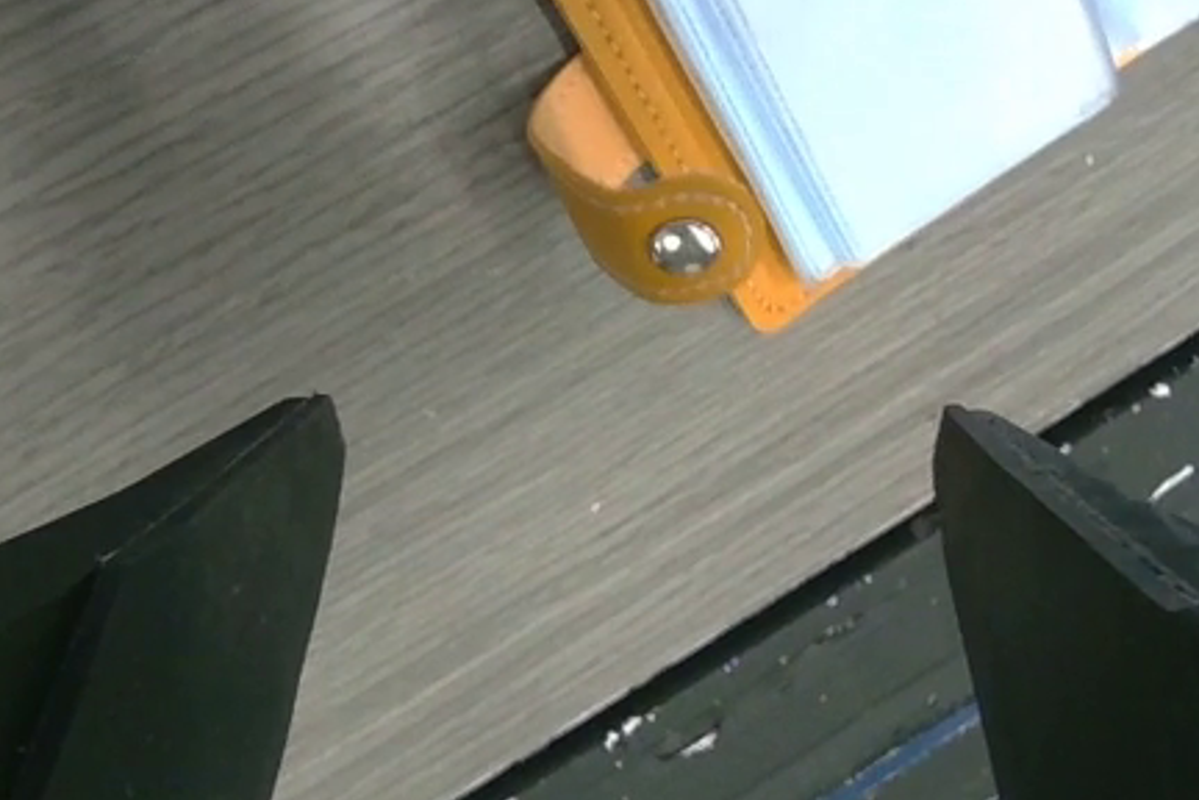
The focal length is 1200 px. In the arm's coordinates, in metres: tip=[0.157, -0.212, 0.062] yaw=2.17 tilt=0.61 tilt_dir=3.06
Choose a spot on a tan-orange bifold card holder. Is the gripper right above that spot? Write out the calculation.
Tan-orange bifold card holder: at (625, 140)
Where the gripper would land: (506, 278)
Offset right in the picture ~ 0.020 m
Offset up in the picture ~ 0.022 m
Picture right, in the arm's axes = (cos(yaw), sin(yaw)) = (cos(2.17), sin(2.17)) = (-0.564, 0.826)
Picture up, in the arm's axes = (-sin(yaw), cos(yaw)) = (-0.826, -0.564)
Move = offset right * picture right + offset up * picture up = 0.020 * (-0.564, 0.826) + 0.022 * (-0.826, -0.564) = (-0.029, 0.004) m
Target = tip + move = (0.157, -0.212) + (-0.029, 0.004) = (0.128, -0.208) m
Length of the move = sqrt((-0.029)**2 + 0.004**2) = 0.029 m
Lined up (within 0.02 m)? 0.029 >= 0.02, so no
